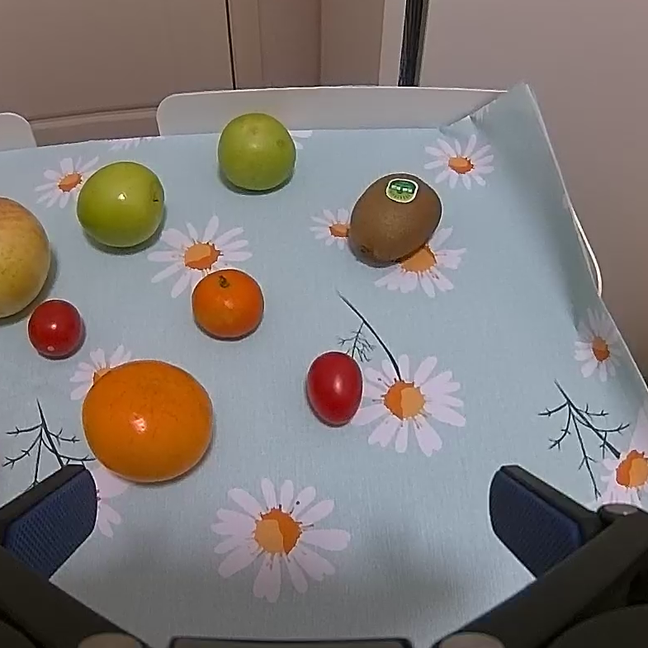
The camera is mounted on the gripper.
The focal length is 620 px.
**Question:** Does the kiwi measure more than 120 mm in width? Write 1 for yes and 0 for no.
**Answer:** 0

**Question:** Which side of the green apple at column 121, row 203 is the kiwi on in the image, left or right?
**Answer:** right

